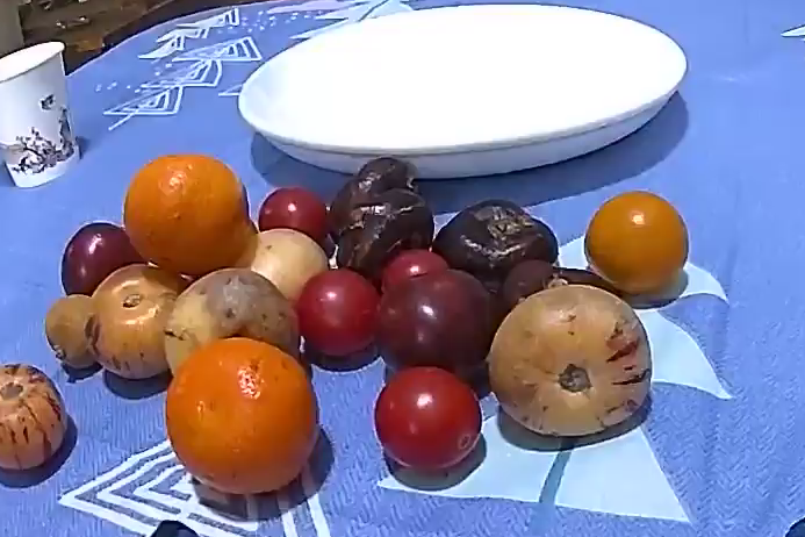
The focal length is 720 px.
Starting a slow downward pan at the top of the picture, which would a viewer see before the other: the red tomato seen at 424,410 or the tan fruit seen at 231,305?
the tan fruit
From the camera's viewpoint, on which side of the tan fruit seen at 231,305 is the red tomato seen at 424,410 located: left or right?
right
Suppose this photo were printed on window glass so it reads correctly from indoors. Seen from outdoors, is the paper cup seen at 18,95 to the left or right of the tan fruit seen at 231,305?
right
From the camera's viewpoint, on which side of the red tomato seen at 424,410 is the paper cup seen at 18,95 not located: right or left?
right
